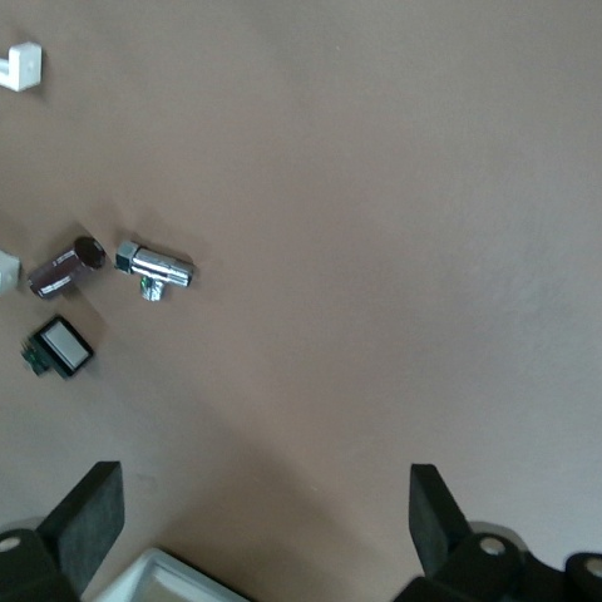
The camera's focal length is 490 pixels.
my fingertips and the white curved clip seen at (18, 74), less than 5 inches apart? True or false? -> False
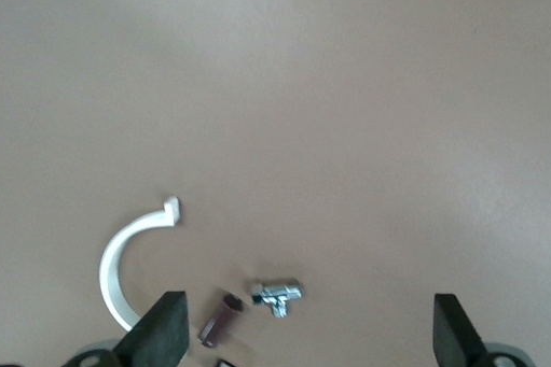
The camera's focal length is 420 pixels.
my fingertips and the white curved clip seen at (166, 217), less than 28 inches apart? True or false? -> True
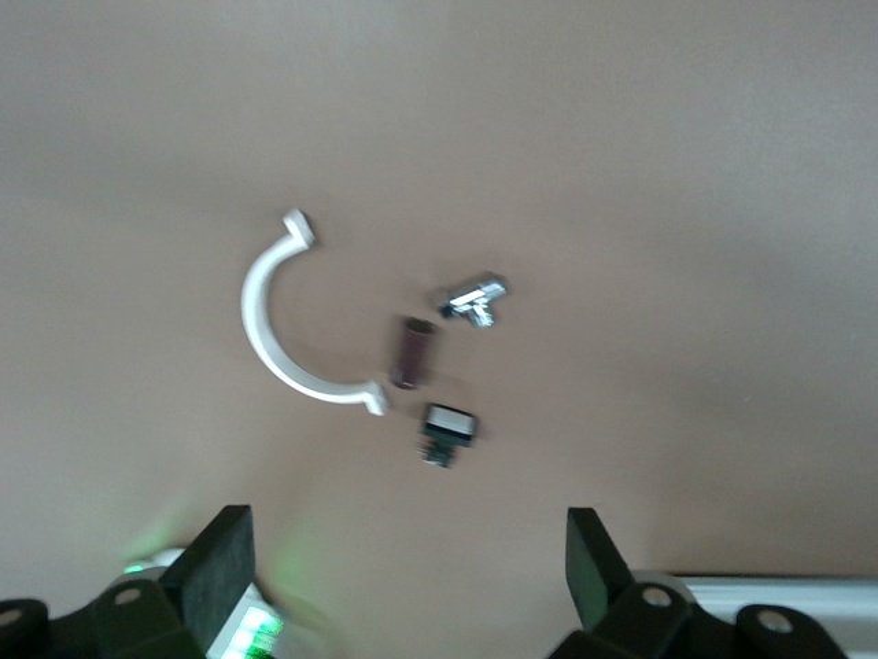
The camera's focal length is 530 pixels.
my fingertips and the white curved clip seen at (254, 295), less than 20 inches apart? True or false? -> True
